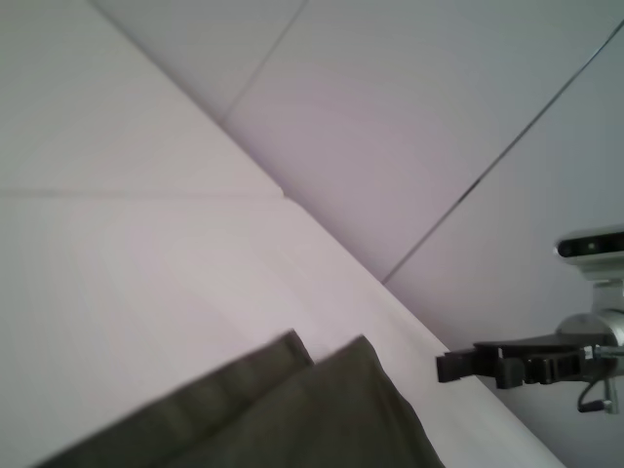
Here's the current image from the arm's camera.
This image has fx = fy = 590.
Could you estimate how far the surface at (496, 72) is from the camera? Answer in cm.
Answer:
Approximately 80.2 cm.
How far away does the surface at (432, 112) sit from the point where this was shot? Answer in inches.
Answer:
The camera is 33.0 in from the surface at (432, 112).
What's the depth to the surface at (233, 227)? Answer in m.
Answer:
Around 0.677 m.
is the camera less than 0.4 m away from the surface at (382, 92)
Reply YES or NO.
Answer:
NO
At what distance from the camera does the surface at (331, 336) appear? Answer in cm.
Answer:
Roughly 61.8 cm from the viewpoint.
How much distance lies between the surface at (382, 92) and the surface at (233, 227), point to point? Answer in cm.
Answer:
I get 33.4 cm.
